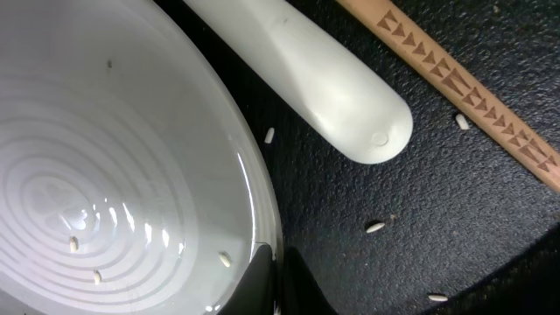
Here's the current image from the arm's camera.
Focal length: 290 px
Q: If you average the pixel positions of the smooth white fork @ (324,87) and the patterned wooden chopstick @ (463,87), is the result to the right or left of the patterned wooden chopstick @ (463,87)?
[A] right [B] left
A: B
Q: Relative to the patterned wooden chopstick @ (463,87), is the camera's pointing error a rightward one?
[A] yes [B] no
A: B
